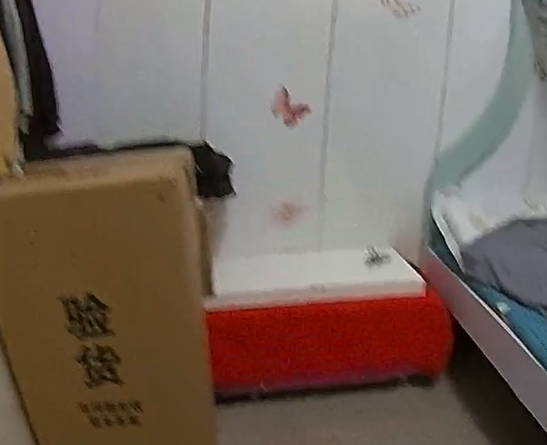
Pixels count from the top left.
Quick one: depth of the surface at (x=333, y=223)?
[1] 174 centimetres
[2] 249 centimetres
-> 1
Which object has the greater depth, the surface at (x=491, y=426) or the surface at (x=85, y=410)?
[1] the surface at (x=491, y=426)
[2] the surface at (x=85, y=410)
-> 1
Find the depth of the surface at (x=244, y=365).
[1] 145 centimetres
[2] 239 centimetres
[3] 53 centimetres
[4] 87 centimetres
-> 1
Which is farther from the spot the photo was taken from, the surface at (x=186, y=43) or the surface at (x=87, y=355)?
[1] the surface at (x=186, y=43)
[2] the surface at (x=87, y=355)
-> 1
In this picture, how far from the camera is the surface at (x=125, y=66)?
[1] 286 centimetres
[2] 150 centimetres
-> 2
